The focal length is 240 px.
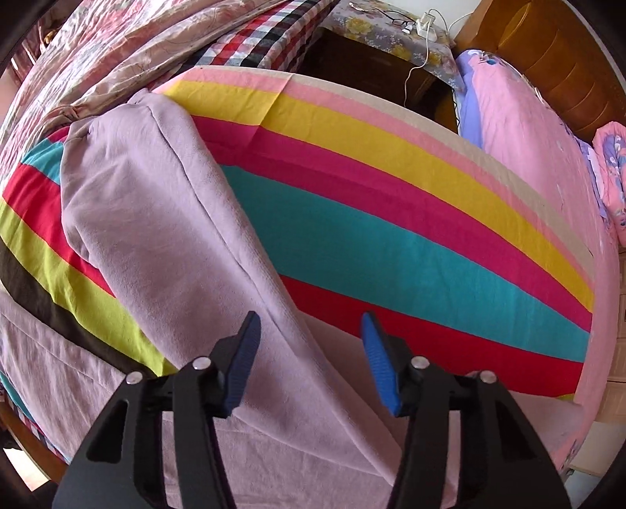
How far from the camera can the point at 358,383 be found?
155 mm

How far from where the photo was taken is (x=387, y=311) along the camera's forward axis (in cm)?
17.8

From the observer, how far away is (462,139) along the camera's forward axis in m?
0.210

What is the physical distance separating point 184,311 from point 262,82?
0.706 feet

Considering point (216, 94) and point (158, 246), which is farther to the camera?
point (216, 94)

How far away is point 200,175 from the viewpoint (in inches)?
5.90

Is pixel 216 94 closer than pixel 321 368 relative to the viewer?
No

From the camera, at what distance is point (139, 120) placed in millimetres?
162

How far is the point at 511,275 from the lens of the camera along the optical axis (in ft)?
0.652

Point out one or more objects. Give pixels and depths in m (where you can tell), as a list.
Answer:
- nightstand (375, 35)
- pink sheet (520, 129)
- floral quilt (98, 51)
- striped blanket (392, 242): 0.185 m

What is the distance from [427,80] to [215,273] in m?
1.022

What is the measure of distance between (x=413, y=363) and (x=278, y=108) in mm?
215

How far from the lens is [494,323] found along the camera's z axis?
190 millimetres

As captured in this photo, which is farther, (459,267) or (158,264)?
(459,267)

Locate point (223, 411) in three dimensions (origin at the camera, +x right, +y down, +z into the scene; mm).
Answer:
(-28, 49, 63)

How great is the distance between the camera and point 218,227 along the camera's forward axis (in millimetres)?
147

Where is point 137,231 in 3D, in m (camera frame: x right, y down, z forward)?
(-0.134, -0.021, 0.151)

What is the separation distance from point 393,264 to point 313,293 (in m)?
0.067
